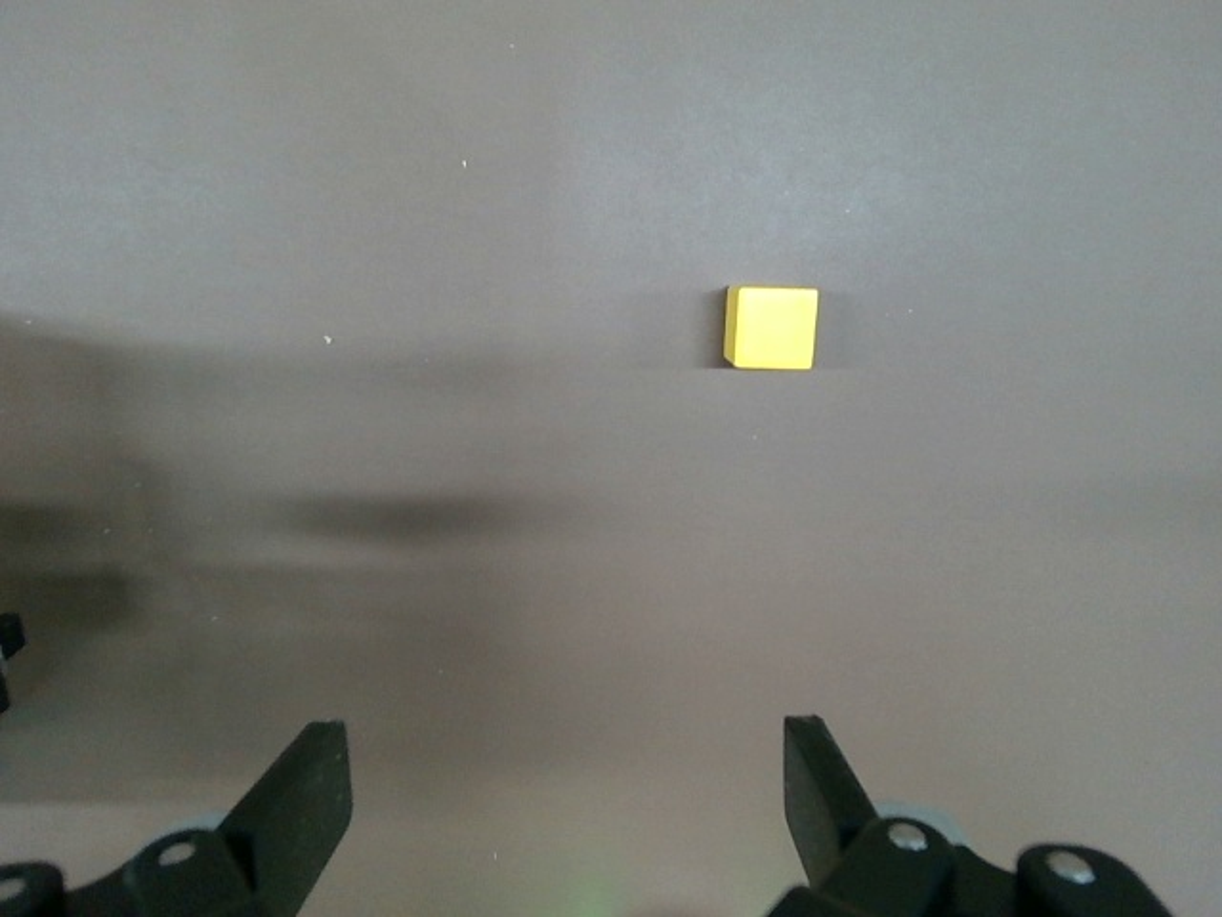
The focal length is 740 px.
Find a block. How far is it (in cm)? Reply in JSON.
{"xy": [774, 325], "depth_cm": 46.3}
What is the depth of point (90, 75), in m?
0.470
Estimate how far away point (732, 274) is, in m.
0.499
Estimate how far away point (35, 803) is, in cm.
61.1
